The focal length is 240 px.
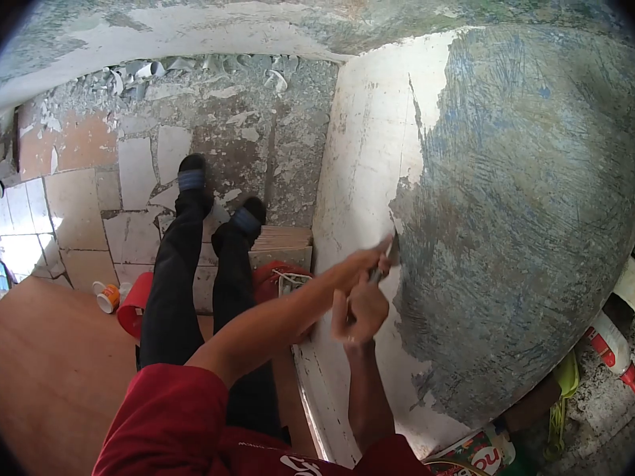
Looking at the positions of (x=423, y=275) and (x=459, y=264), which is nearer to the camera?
(x=459, y=264)

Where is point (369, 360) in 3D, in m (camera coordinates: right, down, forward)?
(0.080, 0.187, 0.335)

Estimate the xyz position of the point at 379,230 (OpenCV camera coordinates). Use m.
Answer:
(0.129, -0.017, 0.501)

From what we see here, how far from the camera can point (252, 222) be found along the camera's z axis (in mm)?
909

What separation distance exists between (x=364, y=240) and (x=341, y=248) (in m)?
0.139

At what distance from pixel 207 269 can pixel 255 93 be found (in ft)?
2.500

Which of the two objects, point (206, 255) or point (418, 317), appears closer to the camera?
point (418, 317)

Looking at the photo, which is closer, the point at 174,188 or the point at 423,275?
the point at 423,275

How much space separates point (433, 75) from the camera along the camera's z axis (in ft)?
1.023

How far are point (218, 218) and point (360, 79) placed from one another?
0.722 m

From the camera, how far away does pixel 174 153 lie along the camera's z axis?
75.5cm

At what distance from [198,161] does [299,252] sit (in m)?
0.499

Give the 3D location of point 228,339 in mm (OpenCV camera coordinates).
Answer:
(-108, 122, 263)

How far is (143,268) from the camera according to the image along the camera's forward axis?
937 millimetres

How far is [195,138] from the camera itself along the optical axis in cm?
75.2

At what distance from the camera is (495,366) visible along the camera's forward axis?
0.706 ft

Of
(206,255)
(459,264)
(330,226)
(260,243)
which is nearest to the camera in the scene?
(459,264)

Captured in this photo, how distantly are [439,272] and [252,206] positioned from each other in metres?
0.764

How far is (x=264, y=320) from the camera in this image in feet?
0.952

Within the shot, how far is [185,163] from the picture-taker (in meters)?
0.762

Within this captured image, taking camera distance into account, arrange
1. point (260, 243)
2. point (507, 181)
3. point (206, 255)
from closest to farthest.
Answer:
point (507, 181)
point (260, 243)
point (206, 255)

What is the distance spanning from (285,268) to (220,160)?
0.466 meters

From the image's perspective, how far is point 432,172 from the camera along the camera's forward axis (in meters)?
0.347
